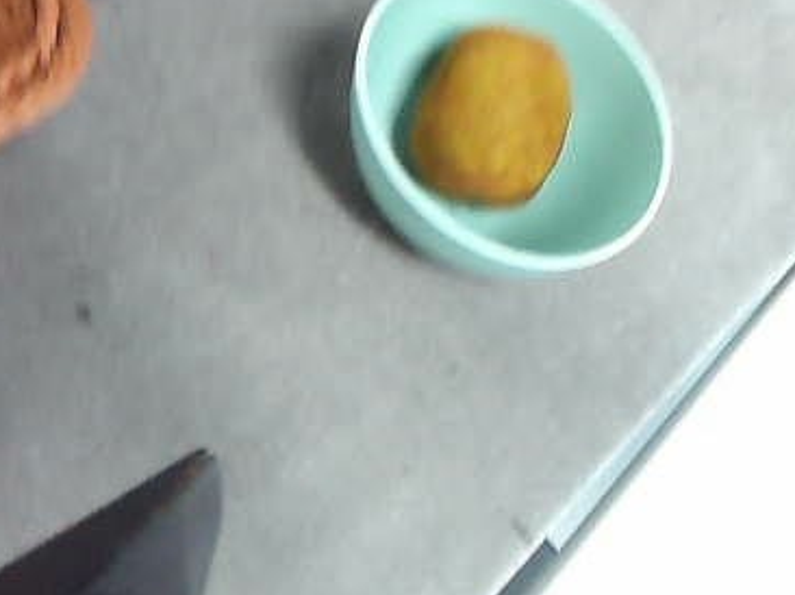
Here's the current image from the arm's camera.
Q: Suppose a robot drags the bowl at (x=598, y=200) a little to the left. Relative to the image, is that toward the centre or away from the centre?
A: Toward the centre.
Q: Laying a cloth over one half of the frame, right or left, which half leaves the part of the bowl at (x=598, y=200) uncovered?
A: Left.
